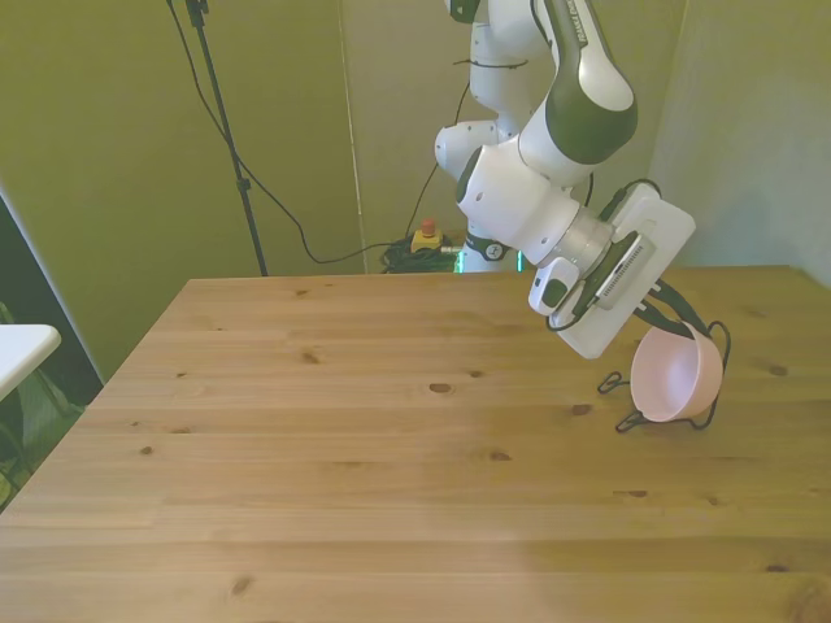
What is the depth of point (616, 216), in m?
0.588
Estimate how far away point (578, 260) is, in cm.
56.1
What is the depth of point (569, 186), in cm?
59.9
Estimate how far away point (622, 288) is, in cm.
58.6
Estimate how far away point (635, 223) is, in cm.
57.4
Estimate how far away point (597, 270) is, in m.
0.573
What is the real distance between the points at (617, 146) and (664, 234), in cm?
11.8
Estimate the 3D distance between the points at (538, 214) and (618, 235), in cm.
9.9
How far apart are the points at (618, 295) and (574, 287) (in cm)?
5.7
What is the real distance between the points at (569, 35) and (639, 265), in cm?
26.1
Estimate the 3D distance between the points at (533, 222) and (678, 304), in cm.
19.8
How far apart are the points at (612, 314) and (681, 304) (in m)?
0.080
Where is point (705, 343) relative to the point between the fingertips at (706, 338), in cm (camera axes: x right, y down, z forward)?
-0.7, 0.5, -1.0
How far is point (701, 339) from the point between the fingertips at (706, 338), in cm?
1.5
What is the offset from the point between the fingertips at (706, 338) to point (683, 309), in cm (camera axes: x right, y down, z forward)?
-3.5, -3.3, -1.4
